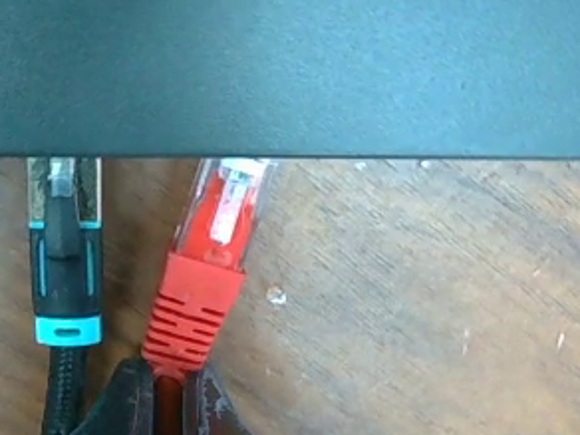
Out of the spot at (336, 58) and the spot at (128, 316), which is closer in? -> the spot at (336, 58)
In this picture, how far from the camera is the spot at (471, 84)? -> approximately 118 mm
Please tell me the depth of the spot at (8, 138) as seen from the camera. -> approximately 108 mm
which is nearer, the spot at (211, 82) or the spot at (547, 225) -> the spot at (211, 82)
